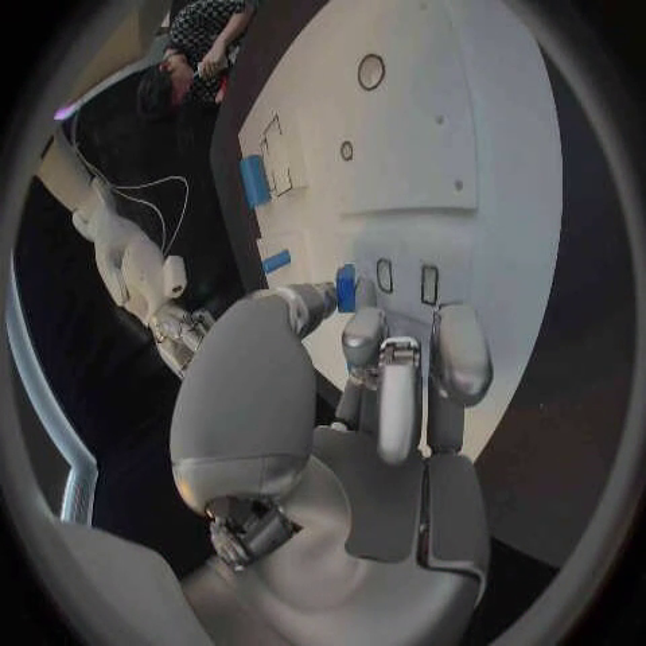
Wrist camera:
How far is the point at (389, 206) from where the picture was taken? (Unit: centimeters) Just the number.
11.0

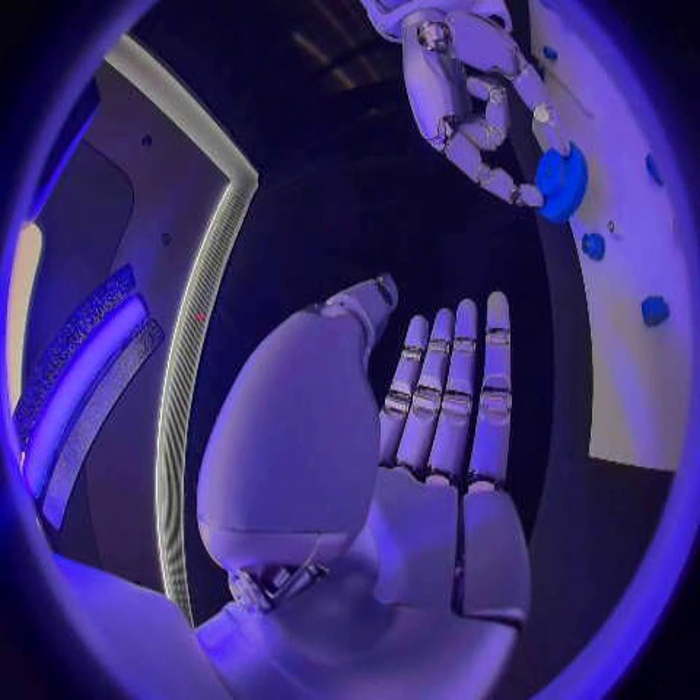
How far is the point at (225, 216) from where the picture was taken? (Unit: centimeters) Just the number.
124.6

